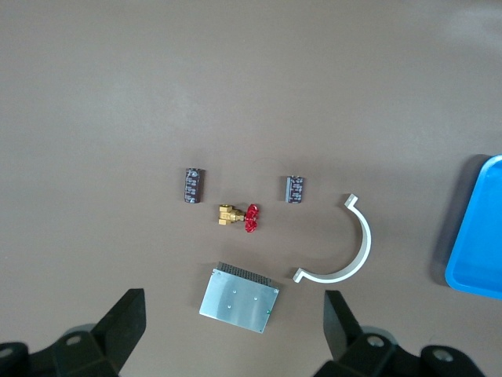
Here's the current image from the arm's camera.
What's the approach-axis offset to the ribbed grey metal box near x=239, y=298 from the fingertips, in centimeters? Format: JSON
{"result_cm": 39.4}
